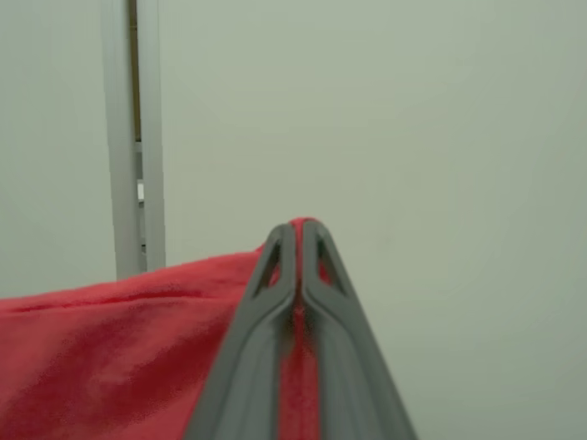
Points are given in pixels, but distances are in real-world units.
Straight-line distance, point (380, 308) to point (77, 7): 676 millimetres.
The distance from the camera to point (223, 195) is 657 millimetres.
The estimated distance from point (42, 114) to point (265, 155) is 355 millimetres.
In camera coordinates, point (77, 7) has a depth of 596 millimetres.
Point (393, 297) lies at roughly 692 millimetres from the camera.
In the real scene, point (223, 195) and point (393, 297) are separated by 327 millimetres, point to point.
